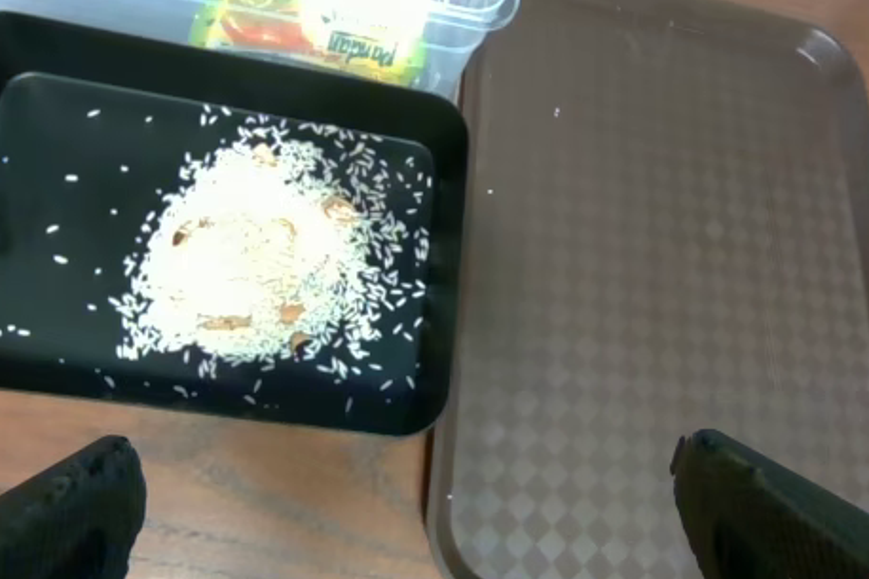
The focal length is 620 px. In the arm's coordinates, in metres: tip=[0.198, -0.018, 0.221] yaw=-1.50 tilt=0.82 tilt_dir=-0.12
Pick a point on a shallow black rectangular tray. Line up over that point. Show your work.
Shallow black rectangular tray: at (31, 69)
Going straight down, the gripper lands at: (308, 469)
Gap right in the picture ≈ -0.168 m
Gap up in the picture ≈ 0.210 m
Picture right, in the arm's axes = (cos(yaw), sin(yaw)) = (cos(-1.50), sin(-1.50)) = (0.071, -0.997)
Picture up, in the arm's axes = (-sin(yaw), cos(yaw)) = (0.997, 0.071)
Move = gap right · picture right + gap up · picture up = -0.168 · (0.071, -0.997) + 0.210 · (0.997, 0.071) = (0.197, 0.182) m
Goal = tip + move = (0.198, -0.018) + (0.197, 0.182) = (0.395, 0.164) m
Length of the move = √(0.197² + 0.182²) = 0.268 m
Lined up to begin with (within 0.02 m)? 0.268 ≥ 0.02, so no
